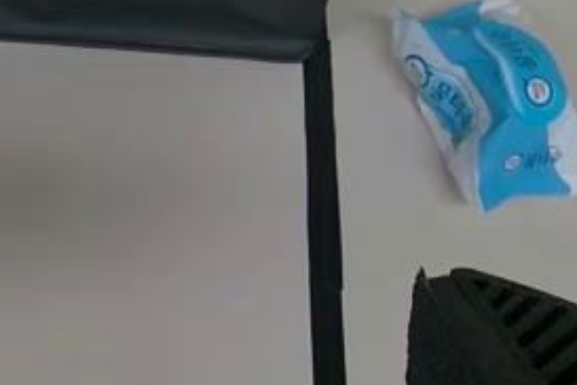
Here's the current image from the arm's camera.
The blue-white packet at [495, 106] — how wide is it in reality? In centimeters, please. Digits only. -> 8.1
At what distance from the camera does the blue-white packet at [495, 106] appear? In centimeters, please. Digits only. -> 46.4
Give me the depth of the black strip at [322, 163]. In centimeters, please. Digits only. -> 50.6
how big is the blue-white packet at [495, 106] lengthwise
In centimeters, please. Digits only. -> 12.6
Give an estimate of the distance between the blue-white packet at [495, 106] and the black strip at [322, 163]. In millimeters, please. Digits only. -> 104
